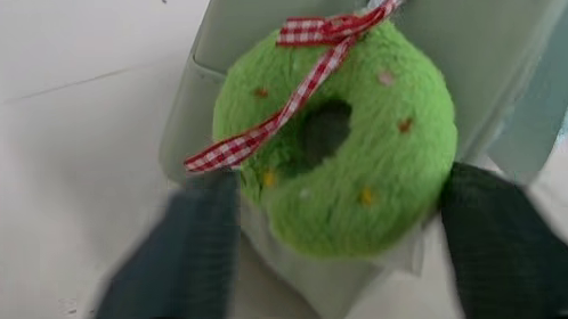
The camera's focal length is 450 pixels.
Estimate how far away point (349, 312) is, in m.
0.17
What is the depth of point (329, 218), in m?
0.10
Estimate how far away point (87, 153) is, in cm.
19.2
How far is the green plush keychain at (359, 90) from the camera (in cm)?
10.5
